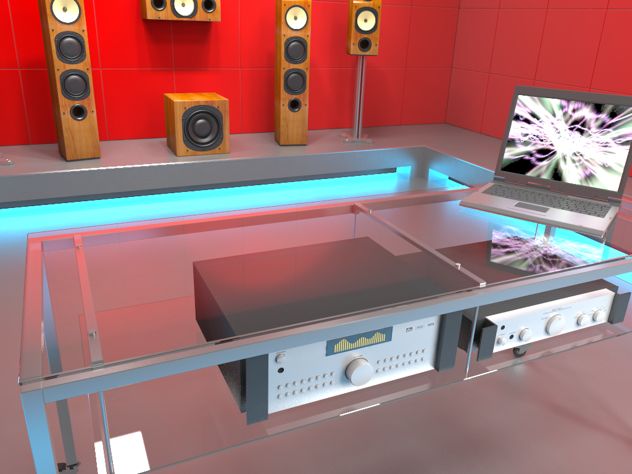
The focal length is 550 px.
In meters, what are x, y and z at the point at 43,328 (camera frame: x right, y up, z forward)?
(-0.41, -0.14, 0.82)

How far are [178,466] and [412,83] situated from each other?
412 cm

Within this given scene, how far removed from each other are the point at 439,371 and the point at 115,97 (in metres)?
3.49

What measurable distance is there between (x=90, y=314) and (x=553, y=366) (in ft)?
5.49

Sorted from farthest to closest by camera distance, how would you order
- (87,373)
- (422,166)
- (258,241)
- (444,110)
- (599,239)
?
(444,110)
(422,166)
(599,239)
(258,241)
(87,373)

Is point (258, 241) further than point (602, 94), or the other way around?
point (602, 94)

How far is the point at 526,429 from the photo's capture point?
1.66m

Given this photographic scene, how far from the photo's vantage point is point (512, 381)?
188cm

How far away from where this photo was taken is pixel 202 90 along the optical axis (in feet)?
13.5

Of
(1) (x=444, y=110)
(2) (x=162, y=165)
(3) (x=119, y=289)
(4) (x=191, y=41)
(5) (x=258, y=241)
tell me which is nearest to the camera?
(3) (x=119, y=289)

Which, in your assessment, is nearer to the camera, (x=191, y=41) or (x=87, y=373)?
(x=87, y=373)

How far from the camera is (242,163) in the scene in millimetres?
3615

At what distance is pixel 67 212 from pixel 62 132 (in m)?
0.49

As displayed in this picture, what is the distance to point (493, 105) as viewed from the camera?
457 centimetres

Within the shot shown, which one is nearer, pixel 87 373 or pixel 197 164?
pixel 87 373

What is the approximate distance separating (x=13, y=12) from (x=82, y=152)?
1000 mm

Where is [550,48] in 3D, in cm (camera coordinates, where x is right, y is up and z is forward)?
(170, 137, 398)

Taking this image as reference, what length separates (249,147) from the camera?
3914 millimetres

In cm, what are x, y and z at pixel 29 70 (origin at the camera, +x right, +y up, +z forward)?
(-188, 110, 360)

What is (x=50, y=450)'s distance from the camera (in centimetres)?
75

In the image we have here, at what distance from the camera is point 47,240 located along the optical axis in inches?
44.2

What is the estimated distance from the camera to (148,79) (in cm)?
393

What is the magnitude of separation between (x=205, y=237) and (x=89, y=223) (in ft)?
7.24
